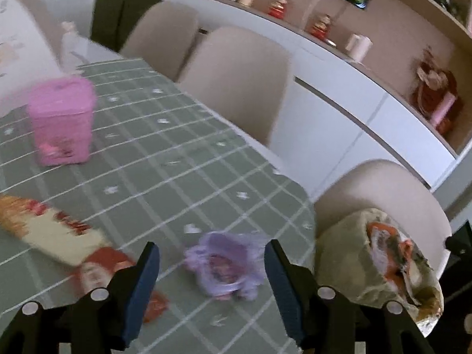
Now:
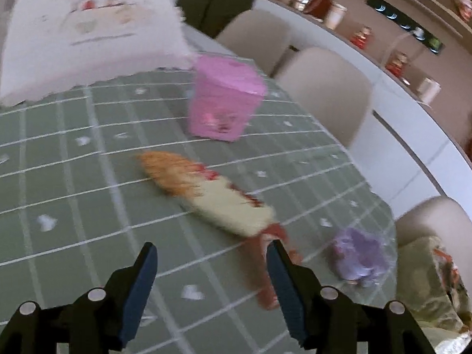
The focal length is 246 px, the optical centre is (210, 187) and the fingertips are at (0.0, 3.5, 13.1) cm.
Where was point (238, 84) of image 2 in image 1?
[55, 108]
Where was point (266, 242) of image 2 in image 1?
[86, 272]
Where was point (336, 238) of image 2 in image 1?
[188, 251]
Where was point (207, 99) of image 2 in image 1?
[37, 131]
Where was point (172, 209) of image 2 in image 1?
[18, 248]
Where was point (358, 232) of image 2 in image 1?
[226, 236]
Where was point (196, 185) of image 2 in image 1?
[24, 224]
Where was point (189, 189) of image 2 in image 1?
[20, 228]
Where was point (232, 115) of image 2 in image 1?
[66, 140]
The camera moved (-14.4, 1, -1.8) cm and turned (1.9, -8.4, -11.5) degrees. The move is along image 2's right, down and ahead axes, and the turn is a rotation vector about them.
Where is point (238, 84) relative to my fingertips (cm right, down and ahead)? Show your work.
Match in image 1: (55, 108)
Lens distortion: too large to triangulate
Depth ~ 25.9 cm
Right of the camera ~ 3.1 cm
Down from the camera ~ -11.7 cm
Offset = (right, down, depth) - fingertips = (3.1, -11.7, 25.9) - (0.0, 3.5, 13.1) = (3.1, -15.2, 12.8) cm
Is that point where the fingertips would close? no
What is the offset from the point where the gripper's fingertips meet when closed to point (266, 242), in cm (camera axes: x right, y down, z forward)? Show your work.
Match in image 1: (86, 272)
Lens distortion: too large to triangulate
Depth ~ 21.9 cm
Right of the camera ~ 5.2 cm
Down from the camera ~ 5.1 cm
Offset = (right, down, depth) - fingertips = (5.2, 5.1, 21.9) - (0.0, 3.5, 13.1) = (5.2, 1.6, 8.8) cm
Is that point where the fingertips would close? no
